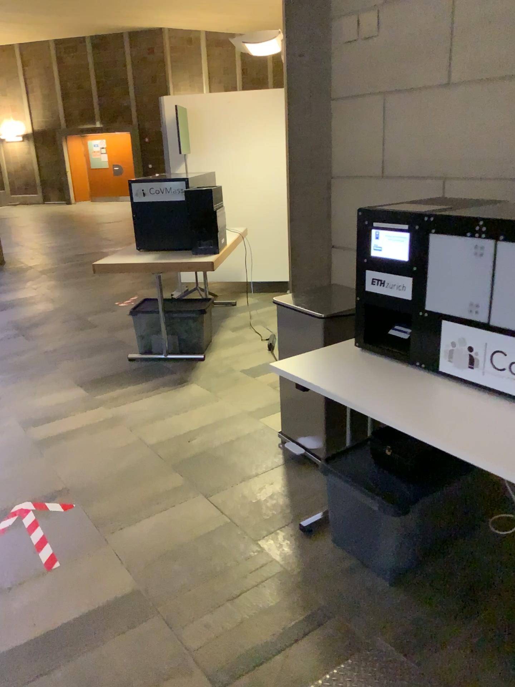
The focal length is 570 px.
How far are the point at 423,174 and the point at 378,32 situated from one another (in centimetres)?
73

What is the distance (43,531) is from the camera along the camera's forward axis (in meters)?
2.31

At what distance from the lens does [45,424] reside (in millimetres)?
3219

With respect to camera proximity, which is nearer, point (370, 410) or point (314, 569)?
point (370, 410)

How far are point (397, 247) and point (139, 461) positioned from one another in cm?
166

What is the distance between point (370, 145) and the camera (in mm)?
2932

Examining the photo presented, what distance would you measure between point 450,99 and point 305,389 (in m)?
1.50

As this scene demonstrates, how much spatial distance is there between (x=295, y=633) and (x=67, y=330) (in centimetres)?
367

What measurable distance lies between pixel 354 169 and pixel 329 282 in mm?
677

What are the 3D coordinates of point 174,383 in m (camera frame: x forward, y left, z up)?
(3.72, 0.53, -0.31)

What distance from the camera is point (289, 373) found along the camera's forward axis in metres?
1.94

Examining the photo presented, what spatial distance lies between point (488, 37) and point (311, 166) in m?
1.13

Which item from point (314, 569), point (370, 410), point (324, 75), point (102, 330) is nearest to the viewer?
point (370, 410)

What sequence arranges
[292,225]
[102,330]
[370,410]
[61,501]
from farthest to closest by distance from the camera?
[102,330]
[292,225]
[61,501]
[370,410]

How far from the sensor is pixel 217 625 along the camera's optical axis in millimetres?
1817

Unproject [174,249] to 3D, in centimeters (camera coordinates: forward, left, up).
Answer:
(405, 58, 61)

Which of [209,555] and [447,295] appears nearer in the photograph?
[447,295]

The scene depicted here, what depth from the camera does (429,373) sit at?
188cm

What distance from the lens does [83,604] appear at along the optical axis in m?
1.93

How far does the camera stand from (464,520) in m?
2.19

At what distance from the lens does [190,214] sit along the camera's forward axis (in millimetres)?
4074

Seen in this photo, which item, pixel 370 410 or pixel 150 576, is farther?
pixel 150 576

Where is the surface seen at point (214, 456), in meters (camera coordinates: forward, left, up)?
(2.83, 0.21, -0.60)
